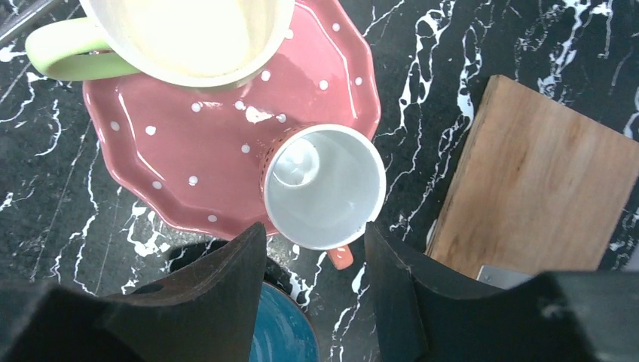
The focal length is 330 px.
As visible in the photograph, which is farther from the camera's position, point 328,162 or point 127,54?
point 328,162

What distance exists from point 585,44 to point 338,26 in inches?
10.38

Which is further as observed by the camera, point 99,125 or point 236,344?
point 99,125

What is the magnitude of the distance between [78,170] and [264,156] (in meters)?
0.130

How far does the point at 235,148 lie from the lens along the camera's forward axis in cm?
24.1

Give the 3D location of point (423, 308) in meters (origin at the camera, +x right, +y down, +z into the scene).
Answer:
(0.022, 0.027, 0.070)

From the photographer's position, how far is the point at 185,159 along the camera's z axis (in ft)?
0.768

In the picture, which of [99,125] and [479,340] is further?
[99,125]

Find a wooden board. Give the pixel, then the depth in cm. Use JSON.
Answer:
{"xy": [542, 181], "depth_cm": 32.6}

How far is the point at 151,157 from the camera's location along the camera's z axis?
0.745 ft

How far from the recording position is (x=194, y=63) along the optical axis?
13.6cm

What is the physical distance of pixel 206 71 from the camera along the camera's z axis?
0.448 feet

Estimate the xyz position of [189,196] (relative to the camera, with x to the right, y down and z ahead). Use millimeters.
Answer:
(-96, 9, 239)

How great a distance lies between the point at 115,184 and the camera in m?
0.233

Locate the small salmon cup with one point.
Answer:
(324,185)

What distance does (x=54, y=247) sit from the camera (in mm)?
231

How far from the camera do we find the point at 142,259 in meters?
0.249

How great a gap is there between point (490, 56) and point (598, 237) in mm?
248

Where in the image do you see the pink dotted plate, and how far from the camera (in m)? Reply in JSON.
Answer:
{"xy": [172, 158], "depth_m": 0.232}

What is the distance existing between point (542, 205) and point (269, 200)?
303 millimetres

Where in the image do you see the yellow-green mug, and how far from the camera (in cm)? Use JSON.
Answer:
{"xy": [188, 38], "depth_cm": 13.7}
